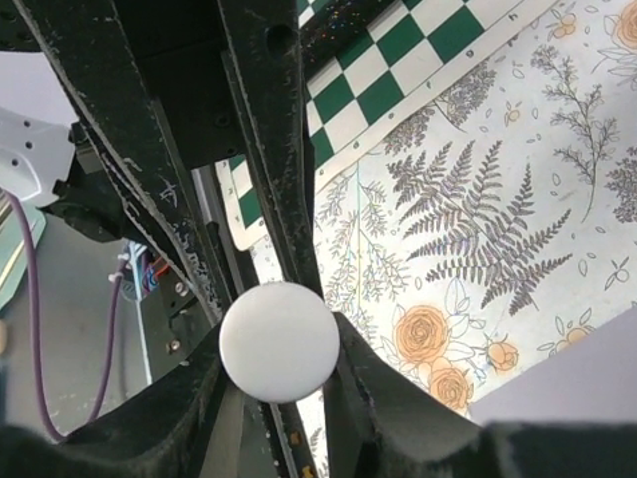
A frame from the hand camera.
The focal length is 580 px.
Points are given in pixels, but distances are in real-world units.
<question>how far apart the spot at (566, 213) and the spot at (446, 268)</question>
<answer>Roughly 8.2 cm.</answer>
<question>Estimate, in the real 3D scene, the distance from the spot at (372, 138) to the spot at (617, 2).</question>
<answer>It's about 18.7 cm.</answer>
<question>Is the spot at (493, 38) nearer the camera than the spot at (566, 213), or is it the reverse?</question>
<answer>The spot at (566, 213), it seems.</answer>
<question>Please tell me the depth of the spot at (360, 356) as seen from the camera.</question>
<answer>10.7 cm from the camera.</answer>
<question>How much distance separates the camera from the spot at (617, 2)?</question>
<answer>Somewhere near 37.8 cm.</answer>
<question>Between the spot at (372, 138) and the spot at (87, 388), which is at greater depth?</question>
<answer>The more distant is the spot at (87, 388).</answer>
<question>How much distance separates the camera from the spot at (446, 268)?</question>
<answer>39.2 cm from the camera.</answer>
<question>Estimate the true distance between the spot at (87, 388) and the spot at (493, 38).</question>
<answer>Roughly 52.6 cm.</answer>
